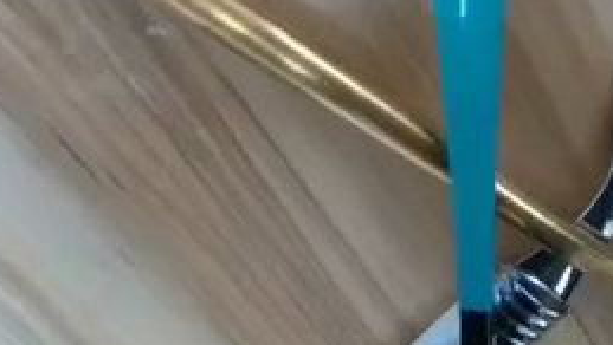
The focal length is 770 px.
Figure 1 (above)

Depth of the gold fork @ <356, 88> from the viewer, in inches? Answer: ~3.9 inches
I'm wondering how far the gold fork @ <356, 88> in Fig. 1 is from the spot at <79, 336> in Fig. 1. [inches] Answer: ~2.4 inches
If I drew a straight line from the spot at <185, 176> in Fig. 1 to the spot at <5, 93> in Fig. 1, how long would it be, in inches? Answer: ~1.0 inches
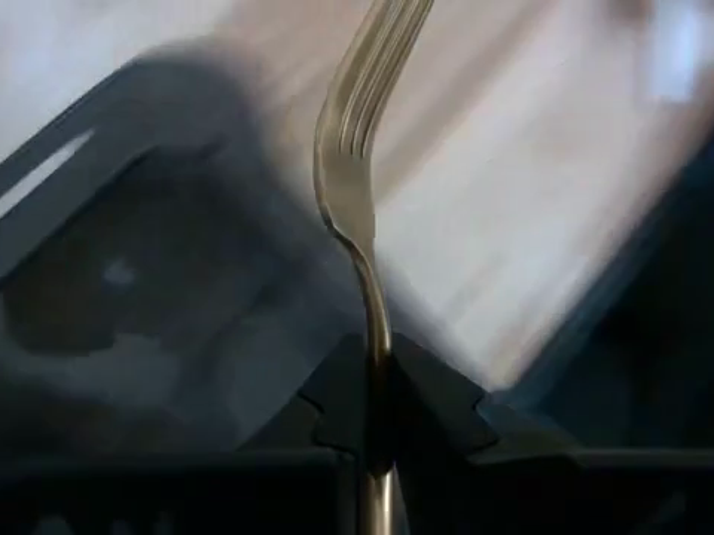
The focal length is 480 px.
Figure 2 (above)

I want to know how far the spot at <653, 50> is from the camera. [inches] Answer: ~11.6 inches
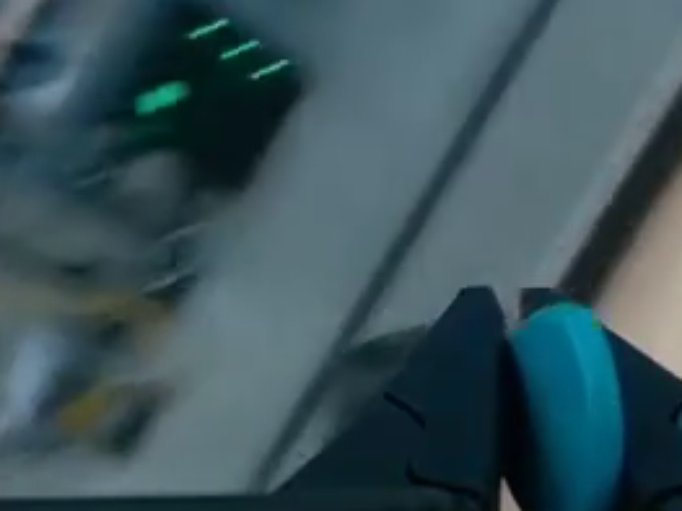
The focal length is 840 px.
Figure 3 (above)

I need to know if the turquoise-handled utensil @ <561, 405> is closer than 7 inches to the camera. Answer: yes
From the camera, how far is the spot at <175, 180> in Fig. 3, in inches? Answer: ~117.7 inches
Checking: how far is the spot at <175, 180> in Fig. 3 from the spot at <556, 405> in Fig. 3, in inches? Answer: ~117.3 inches
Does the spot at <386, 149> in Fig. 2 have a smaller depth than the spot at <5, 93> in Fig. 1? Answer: no
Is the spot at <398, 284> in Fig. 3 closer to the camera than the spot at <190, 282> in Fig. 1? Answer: no
